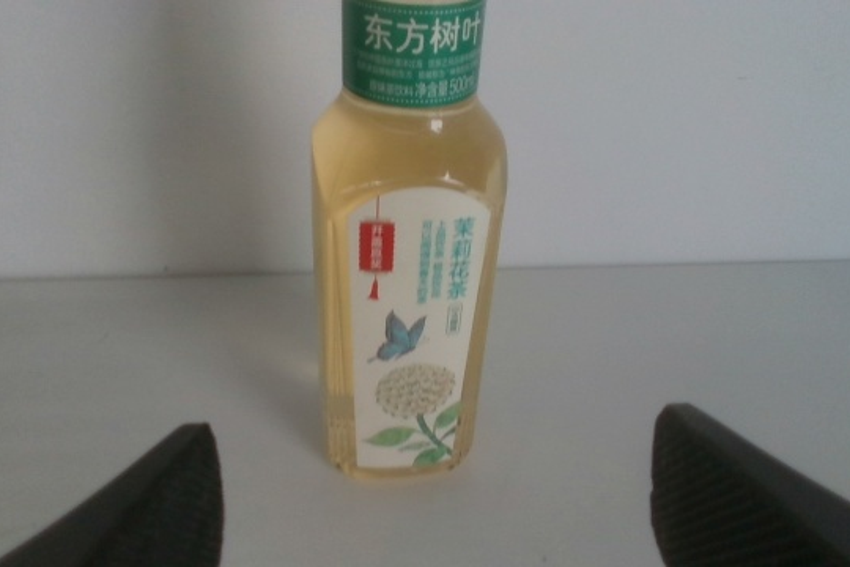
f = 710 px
Input: I need the distance between the fingertips and the bottle at pixel (x=410, y=147). In centimetres, please.
Output: about 11.8 cm
